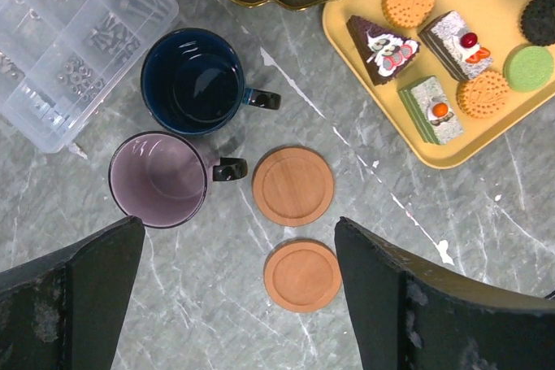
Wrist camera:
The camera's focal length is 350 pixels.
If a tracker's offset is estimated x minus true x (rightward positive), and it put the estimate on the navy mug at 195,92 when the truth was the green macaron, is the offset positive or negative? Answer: Negative
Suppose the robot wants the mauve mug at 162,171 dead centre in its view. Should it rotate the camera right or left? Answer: Left
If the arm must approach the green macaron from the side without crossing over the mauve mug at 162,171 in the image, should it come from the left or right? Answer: Right
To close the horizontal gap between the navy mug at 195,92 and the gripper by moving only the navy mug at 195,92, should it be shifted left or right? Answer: Right
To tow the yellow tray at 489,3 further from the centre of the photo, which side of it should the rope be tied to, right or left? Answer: Right
